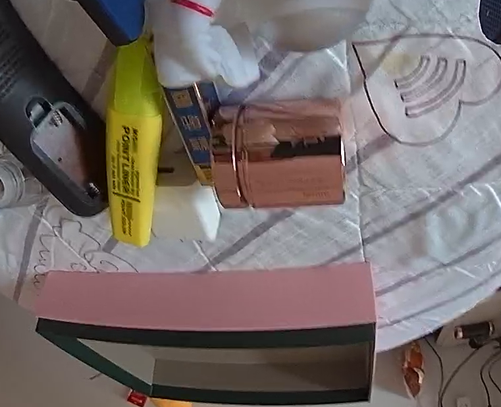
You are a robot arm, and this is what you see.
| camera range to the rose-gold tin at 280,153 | 0.153 m |
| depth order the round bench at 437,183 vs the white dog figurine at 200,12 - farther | The round bench |
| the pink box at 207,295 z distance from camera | 0.296 m |
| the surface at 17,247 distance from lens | 0.312 m |
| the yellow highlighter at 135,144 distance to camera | 0.171 m |
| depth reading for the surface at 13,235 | 0.294 m |
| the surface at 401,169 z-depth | 0.199 m |
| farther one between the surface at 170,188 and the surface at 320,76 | The surface at 170,188 |
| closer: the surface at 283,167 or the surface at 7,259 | The surface at 283,167 |
